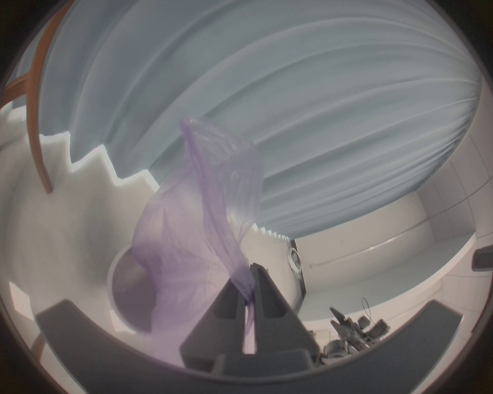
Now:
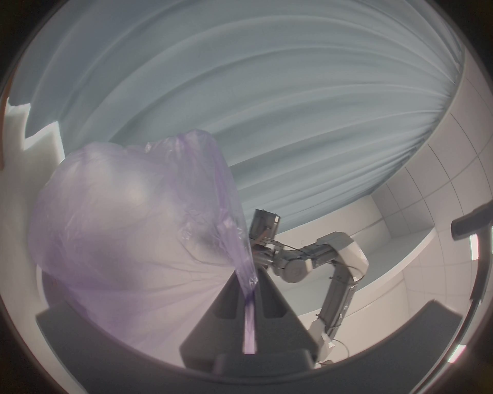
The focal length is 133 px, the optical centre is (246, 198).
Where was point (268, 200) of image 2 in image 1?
[310, 201]
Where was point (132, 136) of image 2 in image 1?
[181, 155]
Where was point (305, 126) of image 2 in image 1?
[346, 130]
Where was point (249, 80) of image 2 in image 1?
[286, 94]
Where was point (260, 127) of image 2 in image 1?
[300, 135]
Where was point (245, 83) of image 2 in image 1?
[282, 97]
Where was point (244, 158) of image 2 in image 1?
[286, 166]
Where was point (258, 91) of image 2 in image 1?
[296, 104]
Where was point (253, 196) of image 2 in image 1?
[295, 198]
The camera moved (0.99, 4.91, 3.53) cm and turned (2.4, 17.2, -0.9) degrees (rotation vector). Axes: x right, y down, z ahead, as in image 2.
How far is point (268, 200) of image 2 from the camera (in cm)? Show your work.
Same point in image 1: (310, 201)
Lens distortion: small
With the camera's turn undone = (310, 201) rotated by (-2.4, -17.2, 0.9) degrees = (266, 207)
Disparity in y = 207 − 200 = 7 px, too small to triangulate
Depth by eye ≈ 96.0 cm
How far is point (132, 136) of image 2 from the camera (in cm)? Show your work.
Same point in image 1: (181, 155)
Lens distortion: too large to triangulate
Depth by eye ≈ 29.4 cm
